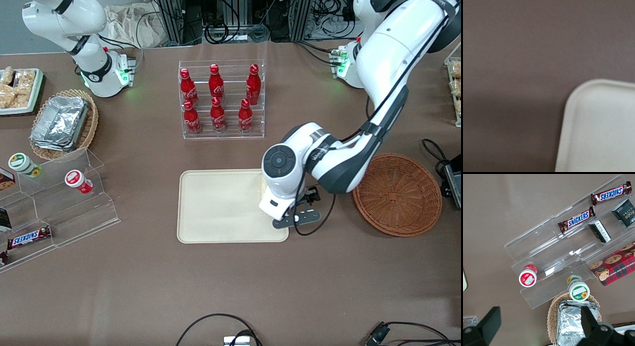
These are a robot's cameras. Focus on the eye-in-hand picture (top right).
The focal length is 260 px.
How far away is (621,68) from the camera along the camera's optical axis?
269mm

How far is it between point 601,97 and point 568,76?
40 mm

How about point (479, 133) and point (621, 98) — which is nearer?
point (621, 98)

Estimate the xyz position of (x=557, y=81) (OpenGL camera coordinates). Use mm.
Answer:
(8, 4, -279)

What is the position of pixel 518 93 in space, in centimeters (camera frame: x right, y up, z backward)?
(-3.4, -0.9, -28.5)

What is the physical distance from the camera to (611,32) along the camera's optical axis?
10.65 inches

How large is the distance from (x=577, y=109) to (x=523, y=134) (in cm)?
6.5

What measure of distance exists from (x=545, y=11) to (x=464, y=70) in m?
0.11

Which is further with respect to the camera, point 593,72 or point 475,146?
point 475,146

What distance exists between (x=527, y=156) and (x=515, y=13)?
0.504 ft

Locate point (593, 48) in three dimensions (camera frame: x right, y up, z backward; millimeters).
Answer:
(45, 37, -273)

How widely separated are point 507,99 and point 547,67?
0.183 ft

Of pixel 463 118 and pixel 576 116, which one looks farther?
pixel 463 118

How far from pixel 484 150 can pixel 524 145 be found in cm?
4.8

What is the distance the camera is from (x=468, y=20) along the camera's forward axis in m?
0.29

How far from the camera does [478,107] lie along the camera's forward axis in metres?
0.29

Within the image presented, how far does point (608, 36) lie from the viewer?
0.27 m

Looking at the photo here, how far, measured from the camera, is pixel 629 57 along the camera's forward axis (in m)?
0.27

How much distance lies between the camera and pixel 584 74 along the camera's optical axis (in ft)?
0.90

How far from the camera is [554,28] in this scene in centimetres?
28.0

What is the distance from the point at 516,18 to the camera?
11.26 inches
